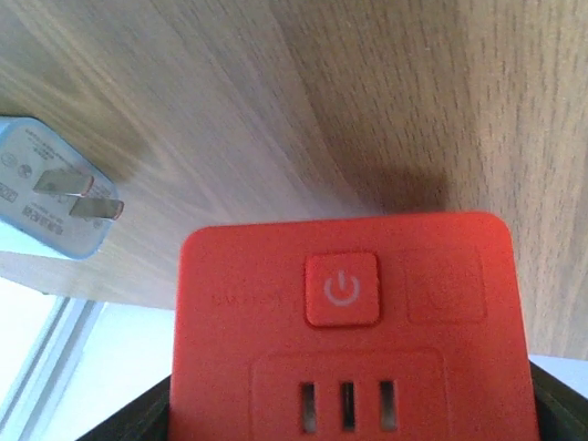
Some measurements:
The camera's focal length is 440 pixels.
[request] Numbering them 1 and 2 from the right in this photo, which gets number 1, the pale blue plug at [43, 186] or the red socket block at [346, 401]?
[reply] The red socket block
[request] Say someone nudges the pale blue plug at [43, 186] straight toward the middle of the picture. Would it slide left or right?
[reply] Right
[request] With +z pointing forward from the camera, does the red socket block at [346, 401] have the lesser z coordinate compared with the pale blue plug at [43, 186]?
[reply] Yes
